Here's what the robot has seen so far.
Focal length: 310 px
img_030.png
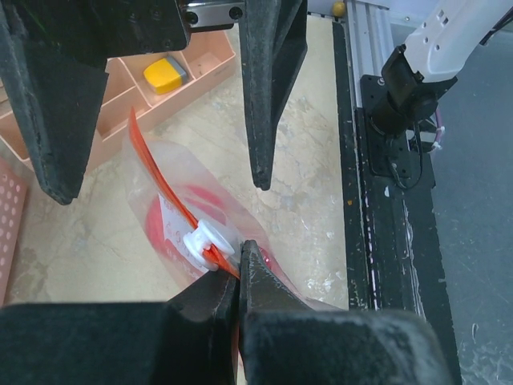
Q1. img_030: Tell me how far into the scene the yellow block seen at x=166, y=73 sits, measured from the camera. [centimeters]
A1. 44.9 cm.

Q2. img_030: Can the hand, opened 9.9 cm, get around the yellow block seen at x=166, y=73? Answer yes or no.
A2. Yes.

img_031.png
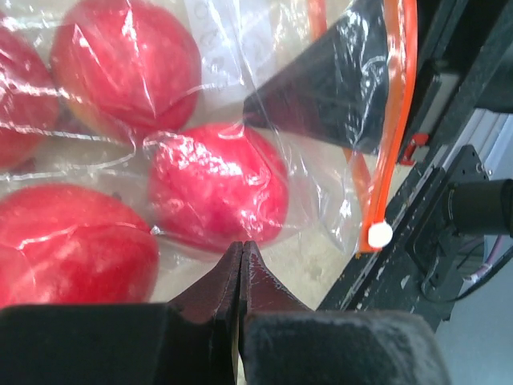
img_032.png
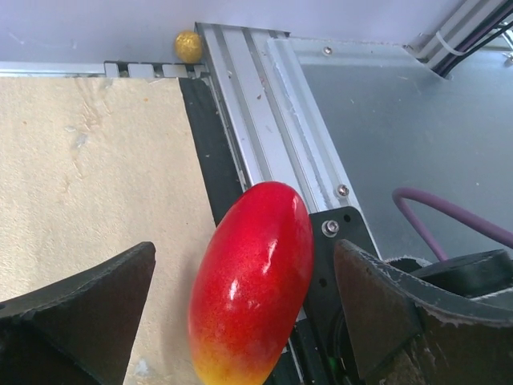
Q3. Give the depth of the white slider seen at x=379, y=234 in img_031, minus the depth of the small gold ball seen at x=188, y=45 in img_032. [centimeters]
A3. -10.1 cm.

